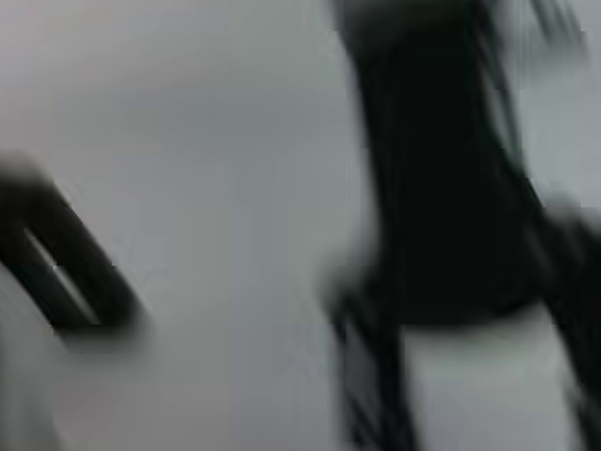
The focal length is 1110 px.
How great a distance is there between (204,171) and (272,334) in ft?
0.38

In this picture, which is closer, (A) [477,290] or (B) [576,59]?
(A) [477,290]

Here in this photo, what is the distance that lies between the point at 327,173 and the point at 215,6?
0.17 meters

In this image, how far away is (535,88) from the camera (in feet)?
1.89

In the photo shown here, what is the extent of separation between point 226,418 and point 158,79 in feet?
0.78

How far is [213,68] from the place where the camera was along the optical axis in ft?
2.08

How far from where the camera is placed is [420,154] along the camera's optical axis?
1.032ft

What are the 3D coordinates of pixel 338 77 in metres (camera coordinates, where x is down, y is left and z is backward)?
(-0.081, -0.021, -0.611)

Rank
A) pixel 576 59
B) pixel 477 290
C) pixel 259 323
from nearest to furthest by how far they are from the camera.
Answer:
pixel 477 290 → pixel 259 323 → pixel 576 59

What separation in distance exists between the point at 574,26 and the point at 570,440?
0.26 m

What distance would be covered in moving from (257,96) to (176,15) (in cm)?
9.8

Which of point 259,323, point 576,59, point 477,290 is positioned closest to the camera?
point 477,290

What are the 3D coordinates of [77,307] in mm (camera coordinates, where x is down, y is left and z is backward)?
(36, 98, -498)

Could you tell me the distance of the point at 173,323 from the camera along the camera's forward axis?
1.690 feet

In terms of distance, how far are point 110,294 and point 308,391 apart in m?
0.10

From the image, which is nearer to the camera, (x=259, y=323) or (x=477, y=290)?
(x=477, y=290)

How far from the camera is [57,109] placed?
24.99 inches

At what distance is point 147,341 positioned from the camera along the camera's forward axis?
1.674ft

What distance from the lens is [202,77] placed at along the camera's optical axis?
2.071 feet

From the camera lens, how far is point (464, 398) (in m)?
0.46

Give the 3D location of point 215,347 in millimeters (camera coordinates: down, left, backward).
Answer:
(54, 38, -502)

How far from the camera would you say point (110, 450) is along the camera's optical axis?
0.48 metres
